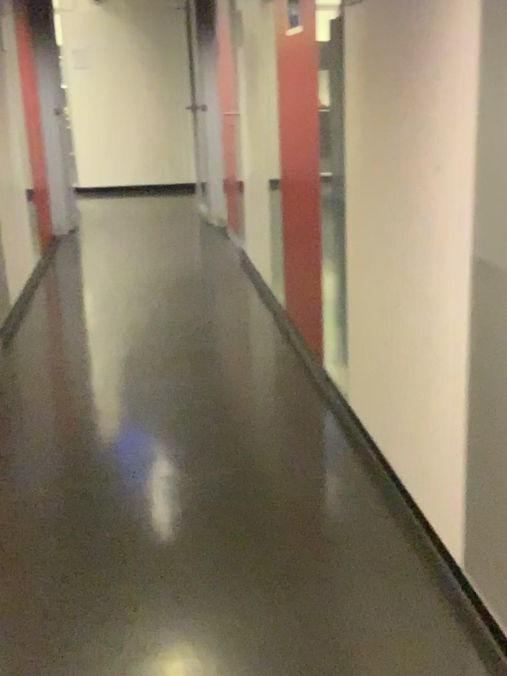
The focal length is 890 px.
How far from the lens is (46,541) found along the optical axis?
2.60 m

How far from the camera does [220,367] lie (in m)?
4.15

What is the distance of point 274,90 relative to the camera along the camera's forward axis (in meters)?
4.54

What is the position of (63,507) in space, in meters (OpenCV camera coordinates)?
(-0.59, 0.53, 2.80)

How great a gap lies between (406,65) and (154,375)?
7.02 feet

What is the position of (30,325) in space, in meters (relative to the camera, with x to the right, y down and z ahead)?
(-1.24, -0.07, 5.01)

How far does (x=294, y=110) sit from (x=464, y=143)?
2.30 metres

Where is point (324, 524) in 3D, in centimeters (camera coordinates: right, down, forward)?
(21, 55, 262)

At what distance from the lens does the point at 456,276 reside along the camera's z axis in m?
2.08

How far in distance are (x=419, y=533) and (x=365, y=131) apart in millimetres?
1272

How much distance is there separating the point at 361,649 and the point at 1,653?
844 millimetres

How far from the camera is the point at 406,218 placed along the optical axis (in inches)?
96.2

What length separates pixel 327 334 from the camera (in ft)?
12.3

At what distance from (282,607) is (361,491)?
2.31 feet

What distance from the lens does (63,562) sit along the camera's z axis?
8.15 feet

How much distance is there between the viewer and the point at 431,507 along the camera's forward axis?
237 centimetres

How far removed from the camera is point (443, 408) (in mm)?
2236

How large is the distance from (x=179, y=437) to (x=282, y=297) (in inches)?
55.4
